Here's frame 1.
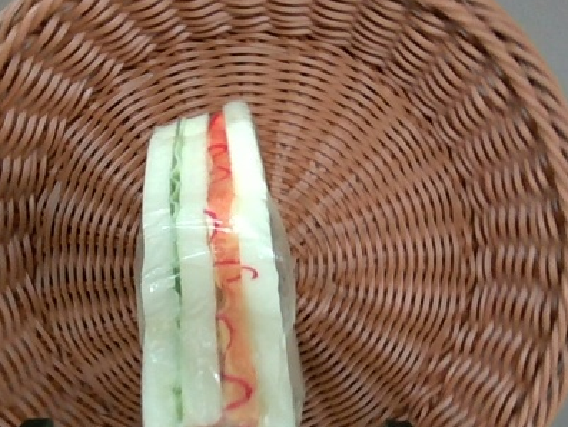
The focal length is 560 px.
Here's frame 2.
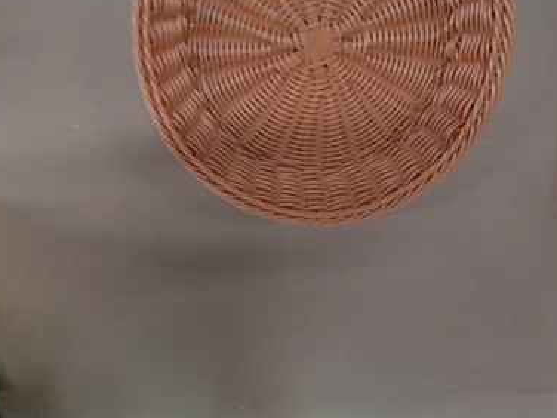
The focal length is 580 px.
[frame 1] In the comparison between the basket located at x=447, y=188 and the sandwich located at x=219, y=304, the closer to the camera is the sandwich.
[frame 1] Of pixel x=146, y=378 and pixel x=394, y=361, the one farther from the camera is pixel x=394, y=361.
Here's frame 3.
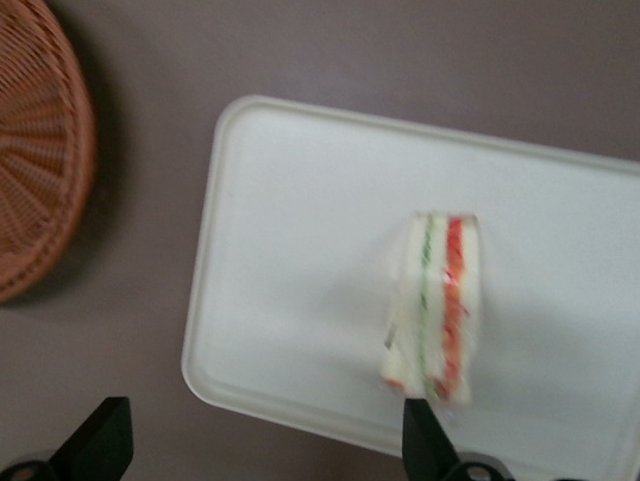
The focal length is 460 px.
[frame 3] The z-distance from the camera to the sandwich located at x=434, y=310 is 14 inches.
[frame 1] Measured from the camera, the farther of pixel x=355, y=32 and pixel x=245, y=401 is pixel x=355, y=32.
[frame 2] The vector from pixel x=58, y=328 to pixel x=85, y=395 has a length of 4 inches.
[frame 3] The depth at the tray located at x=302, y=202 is 15 inches.
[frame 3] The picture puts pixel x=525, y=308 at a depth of 14 inches.
